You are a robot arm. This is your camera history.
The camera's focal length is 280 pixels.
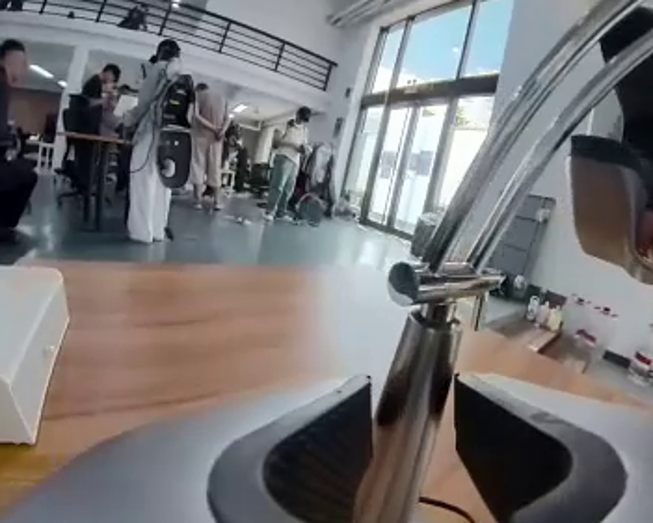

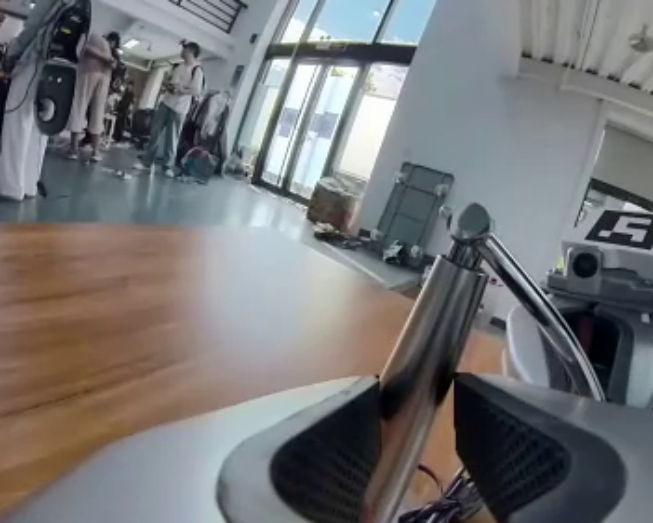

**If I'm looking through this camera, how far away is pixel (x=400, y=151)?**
Along the camera's viewing axis, pixel (x=400, y=151) is 3.09 metres out.

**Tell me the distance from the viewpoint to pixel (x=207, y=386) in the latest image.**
Looking through the camera, pixel (x=207, y=386) in the latest image is about 0.33 metres away.

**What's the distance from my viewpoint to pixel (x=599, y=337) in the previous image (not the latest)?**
The camera is separated from pixel (x=599, y=337) in the previous image (not the latest) by 1.71 metres.

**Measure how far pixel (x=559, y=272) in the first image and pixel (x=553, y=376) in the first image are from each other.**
The distance separating pixel (x=559, y=272) in the first image and pixel (x=553, y=376) in the first image is roughly 2.53 metres.

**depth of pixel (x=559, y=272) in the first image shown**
Measured from the camera, pixel (x=559, y=272) in the first image shown is 2.13 metres away.

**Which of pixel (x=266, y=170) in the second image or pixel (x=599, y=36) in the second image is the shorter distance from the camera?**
Weighing pixel (x=266, y=170) in the second image against pixel (x=599, y=36) in the second image for camera distance, the nearer is pixel (x=599, y=36) in the second image.

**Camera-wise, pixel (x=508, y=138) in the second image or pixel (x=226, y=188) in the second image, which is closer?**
Between pixel (x=508, y=138) in the second image and pixel (x=226, y=188) in the second image, the one closer to the camera is pixel (x=508, y=138) in the second image.

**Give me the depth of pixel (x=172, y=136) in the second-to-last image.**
The camera sees pixel (x=172, y=136) in the second-to-last image at a depth of 1.91 metres.

